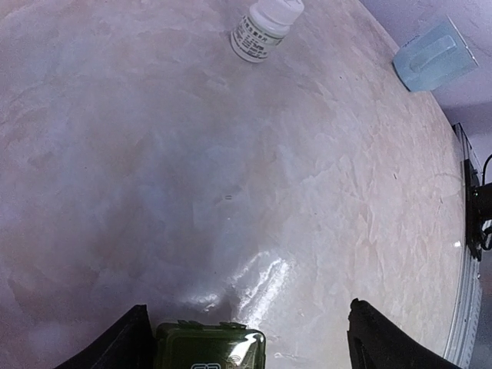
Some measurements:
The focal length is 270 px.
**Question:** If the white cap at pixel x=282, y=11 and the pale blue mug swapped places, would the white cap at pixel x=282, y=11 end up farther from the camera than it is now?
**Answer:** Yes.

**Question:** After a left-right flip of the image, is the white cap at pixel x=282, y=11 to the left or right of the pale blue mug?
**Answer:** Right.

**Question:** If a perception system reported the pale blue mug's side relative to the gripper in the camera view with left and right swapped by a bug, which side would it report, right or left?
**Answer:** Left.

**Question:** Judging sizes from this photo as if everything were the same distance away, would you overestimate or underestimate the size of the pale blue mug relative to the white cap at pixel x=282, y=11?
**Answer:** Underestimate.

